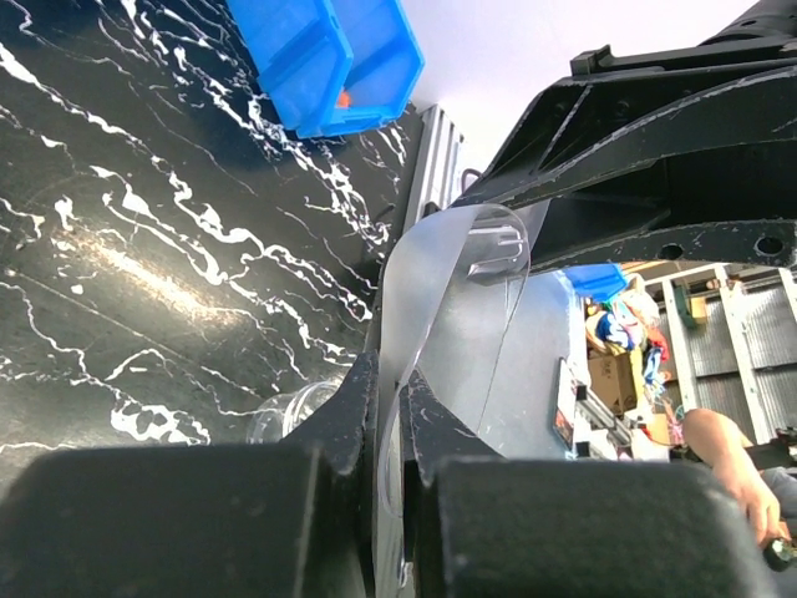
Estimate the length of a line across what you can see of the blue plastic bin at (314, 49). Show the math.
Real span ≈ 17.9 cm
Edges: (258, 69), (421, 69)
Span in pixels = 421 − 258 = 163 px
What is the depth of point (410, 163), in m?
0.687
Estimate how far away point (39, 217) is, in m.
0.309
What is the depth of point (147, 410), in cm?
33.0
